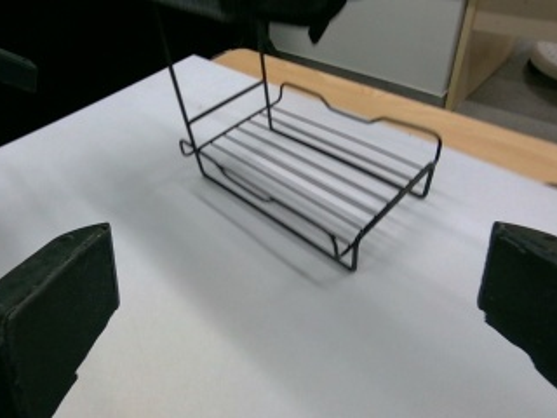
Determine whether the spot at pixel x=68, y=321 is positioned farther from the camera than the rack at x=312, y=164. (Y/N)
N
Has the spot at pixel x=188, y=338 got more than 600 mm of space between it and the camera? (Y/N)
N
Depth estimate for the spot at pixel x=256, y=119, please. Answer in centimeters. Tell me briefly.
Measured from the camera, the spot at pixel x=256, y=119 is 47.5 cm away.
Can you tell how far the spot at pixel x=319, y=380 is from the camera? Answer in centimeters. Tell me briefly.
The distance between the lens and the spot at pixel x=319, y=380 is 24.4 cm.
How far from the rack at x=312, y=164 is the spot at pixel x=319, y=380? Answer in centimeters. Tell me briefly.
The Euclidean distance from the spot at pixel x=319, y=380 to the rack at x=312, y=164 measures 22.2 cm.
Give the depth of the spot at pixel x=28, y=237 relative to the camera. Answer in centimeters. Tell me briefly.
Measured from the camera, the spot at pixel x=28, y=237 is 36.2 cm away.
